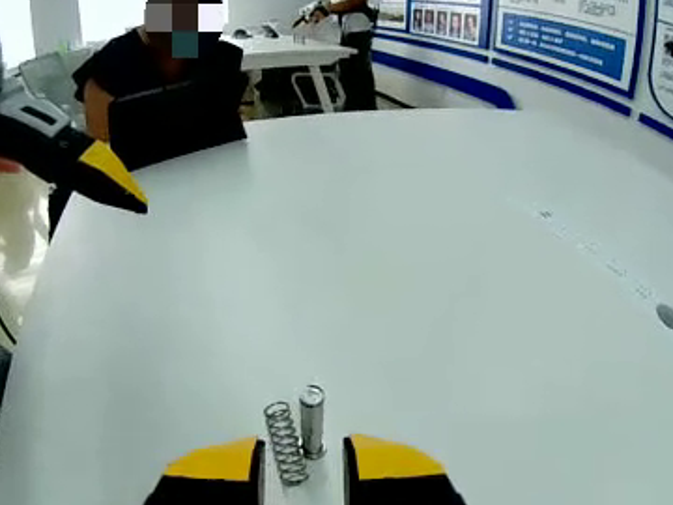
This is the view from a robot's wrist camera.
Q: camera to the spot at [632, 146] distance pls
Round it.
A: 166cm
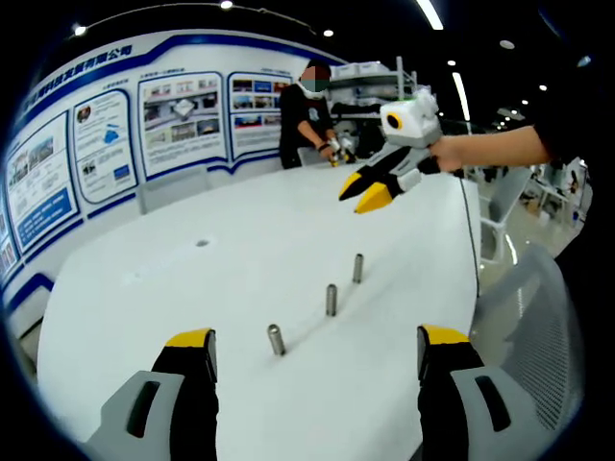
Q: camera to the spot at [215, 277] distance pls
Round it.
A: 37cm
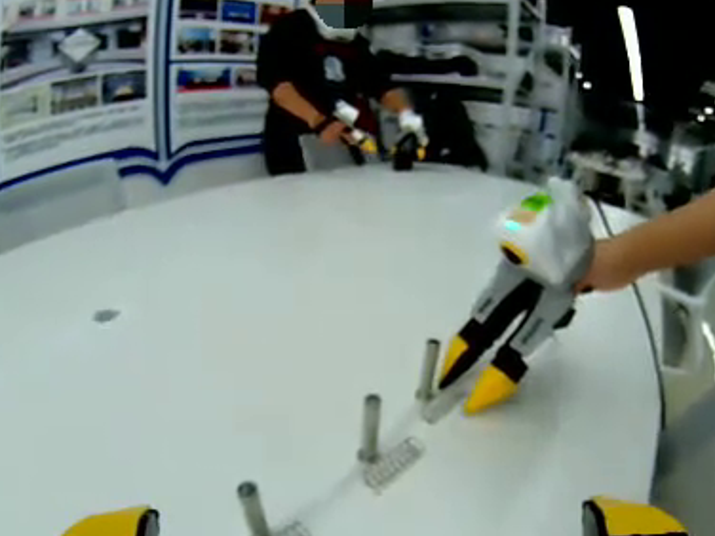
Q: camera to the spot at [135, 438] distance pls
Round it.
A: 27cm
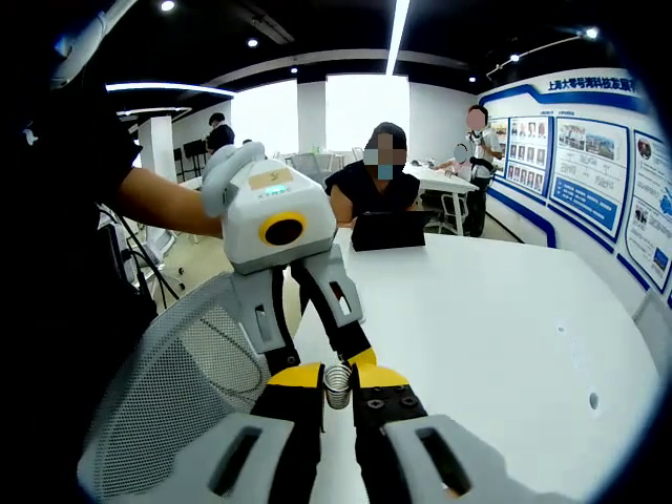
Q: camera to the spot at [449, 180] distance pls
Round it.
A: 200cm
